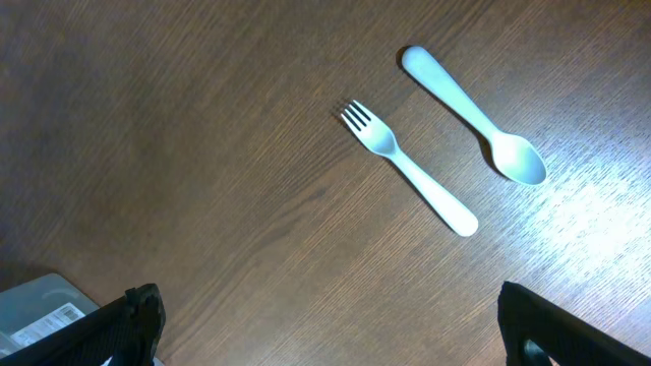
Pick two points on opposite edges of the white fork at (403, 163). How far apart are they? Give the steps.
Physical size ≈ 16.0 cm
Edges: (347, 107), (473, 233)
Size in pixels = √((473 - 347)² + (233 - 107)²) = 178 px
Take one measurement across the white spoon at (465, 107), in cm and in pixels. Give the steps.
Physical size ≈ 16.1 cm
Edges: (407, 49), (540, 182)
Size in pixels = √((540 - 407)² + (182 - 49)²) = 188 px
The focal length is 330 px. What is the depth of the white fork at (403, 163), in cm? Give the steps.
Distance from the camera = focal length · physical size / size in pixels = 330 · 16.0 / 178 = 29.7 cm
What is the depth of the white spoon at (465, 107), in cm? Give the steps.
Distance from the camera = focal length · physical size / size in pixels = 330 · 16.1 / 188 = 28.3 cm
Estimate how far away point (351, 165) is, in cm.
30.3
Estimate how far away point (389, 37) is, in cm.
28.3
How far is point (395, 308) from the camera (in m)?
0.321
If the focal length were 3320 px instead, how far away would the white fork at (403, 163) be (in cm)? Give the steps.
Distance from the camera = focal length · physical size / size in pixels = 3320 · 16.0 / 178 = 298.4 cm
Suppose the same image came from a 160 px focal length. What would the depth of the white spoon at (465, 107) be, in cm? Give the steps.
Distance from the camera = focal length · physical size / size in pixels = 160 · 16.1 / 188 = 13.7 cm
